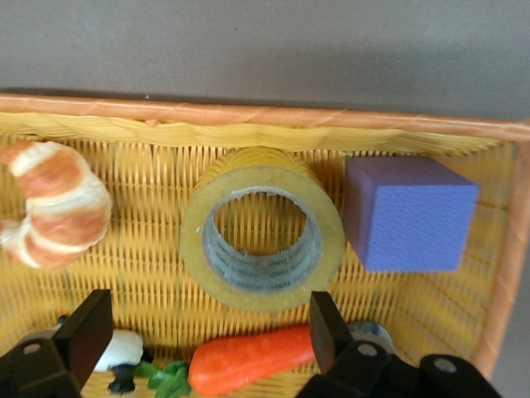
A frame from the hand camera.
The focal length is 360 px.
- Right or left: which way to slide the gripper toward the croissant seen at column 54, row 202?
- Left.
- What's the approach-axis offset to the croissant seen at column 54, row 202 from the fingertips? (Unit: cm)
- 8 centimeters.
